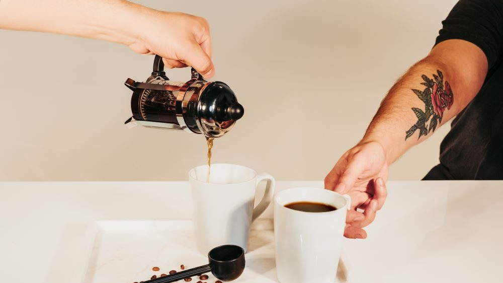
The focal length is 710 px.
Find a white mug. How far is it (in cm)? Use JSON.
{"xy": [308, 236], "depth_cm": 82.0}
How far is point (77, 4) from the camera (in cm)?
93.5
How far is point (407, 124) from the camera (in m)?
1.182
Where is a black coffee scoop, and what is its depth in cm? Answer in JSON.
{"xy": [217, 265], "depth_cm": 83.2}
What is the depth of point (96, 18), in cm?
94.4
